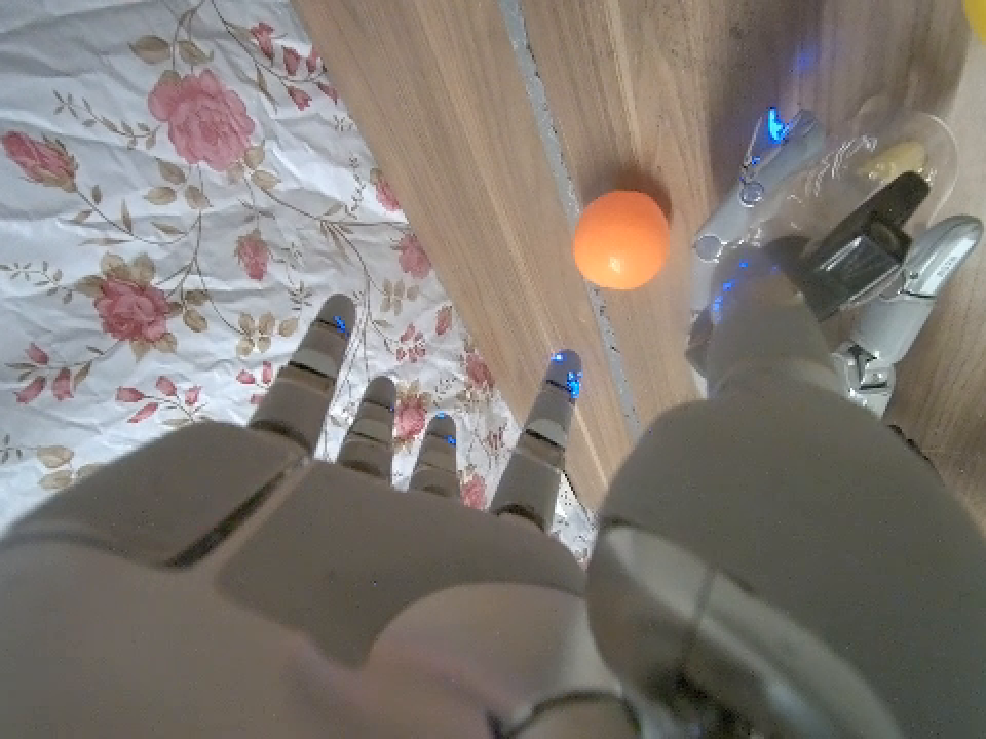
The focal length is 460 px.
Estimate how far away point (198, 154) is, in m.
0.432
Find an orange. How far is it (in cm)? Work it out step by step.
Pixel: (621, 239)
Endpoints: (574, 240), (666, 240)
Size in the image = 666 - 574 = 92 px
Actual size ≈ 6.9 cm
Distance = focal length * actual size / size in the image = 460 * 6.9 / 92 = 34.5 cm
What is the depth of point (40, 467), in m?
0.386
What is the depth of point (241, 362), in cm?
48.3
